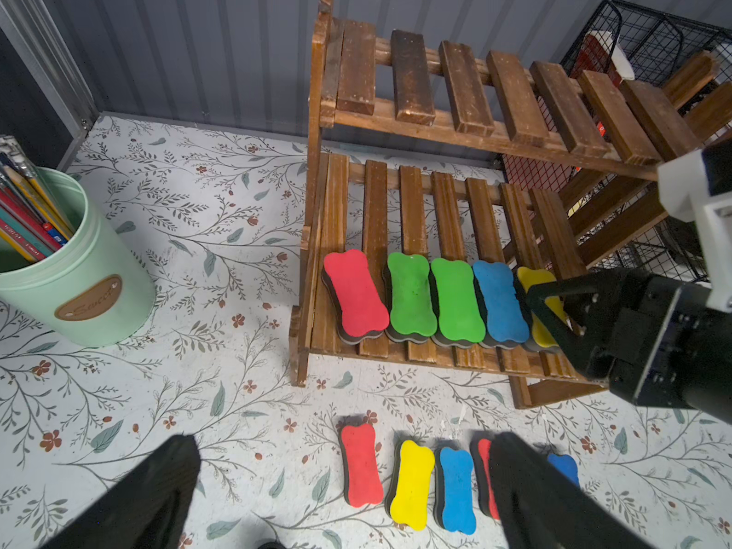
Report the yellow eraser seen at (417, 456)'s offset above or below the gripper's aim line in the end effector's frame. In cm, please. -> down 22.8
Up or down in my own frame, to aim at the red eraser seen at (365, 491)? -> down
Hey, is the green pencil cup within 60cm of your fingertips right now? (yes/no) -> yes
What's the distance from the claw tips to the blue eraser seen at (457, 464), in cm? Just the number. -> 30.8
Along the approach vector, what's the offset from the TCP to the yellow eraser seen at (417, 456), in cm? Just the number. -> 15.2
